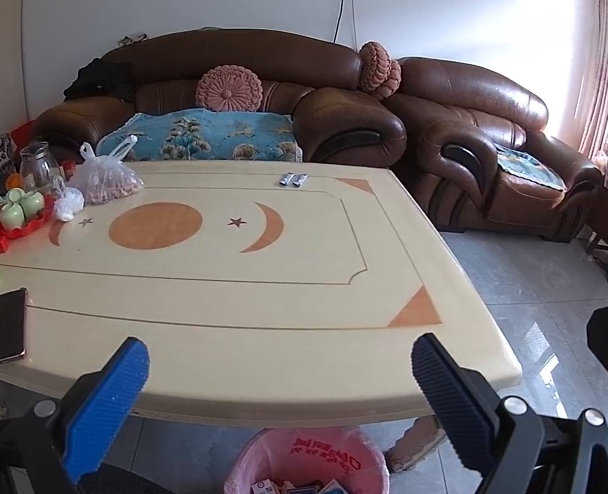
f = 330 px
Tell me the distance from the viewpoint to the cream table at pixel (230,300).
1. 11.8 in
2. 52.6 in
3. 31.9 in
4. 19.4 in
4.

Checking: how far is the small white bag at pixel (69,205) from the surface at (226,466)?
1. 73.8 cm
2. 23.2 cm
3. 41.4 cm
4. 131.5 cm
1.

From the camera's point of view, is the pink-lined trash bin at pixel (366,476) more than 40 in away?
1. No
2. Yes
1.

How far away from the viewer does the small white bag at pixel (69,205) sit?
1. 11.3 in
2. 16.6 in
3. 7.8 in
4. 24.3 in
4.

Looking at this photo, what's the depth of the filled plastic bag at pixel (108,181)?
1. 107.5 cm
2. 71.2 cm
2.

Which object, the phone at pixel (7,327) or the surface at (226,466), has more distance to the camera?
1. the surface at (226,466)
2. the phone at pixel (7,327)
1.

